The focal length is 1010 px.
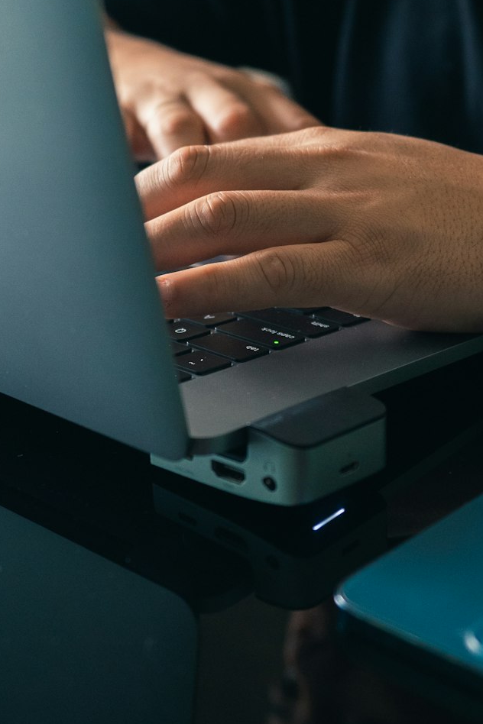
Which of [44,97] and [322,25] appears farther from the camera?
[322,25]

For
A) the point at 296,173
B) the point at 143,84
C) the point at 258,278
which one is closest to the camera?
the point at 258,278

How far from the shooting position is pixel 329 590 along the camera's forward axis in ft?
1.28

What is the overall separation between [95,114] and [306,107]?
106 centimetres

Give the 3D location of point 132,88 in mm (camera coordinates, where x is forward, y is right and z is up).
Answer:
(1027, -112, 281)

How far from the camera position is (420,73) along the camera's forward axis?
1.18 metres

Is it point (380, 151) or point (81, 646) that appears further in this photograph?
point (380, 151)

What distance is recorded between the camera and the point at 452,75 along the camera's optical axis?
3.81ft

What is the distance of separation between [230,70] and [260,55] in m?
0.45

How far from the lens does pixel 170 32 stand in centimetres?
140

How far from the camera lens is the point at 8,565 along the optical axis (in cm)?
42

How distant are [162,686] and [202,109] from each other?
69cm

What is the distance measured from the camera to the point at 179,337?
55cm

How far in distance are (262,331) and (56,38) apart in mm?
242

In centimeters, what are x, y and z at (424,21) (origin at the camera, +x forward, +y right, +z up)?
(117, 22, 40)

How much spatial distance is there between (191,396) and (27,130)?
14cm

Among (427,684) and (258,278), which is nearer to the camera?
(427,684)

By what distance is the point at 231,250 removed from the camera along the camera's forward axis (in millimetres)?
570

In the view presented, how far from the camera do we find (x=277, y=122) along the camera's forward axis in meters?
0.92

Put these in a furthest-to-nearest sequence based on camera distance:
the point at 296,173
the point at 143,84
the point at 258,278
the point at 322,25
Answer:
the point at 322,25 → the point at 143,84 → the point at 296,173 → the point at 258,278

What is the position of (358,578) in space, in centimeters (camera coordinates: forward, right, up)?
(37, 4, -8)

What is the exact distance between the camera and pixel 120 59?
1132 mm

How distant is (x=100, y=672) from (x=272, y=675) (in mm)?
60
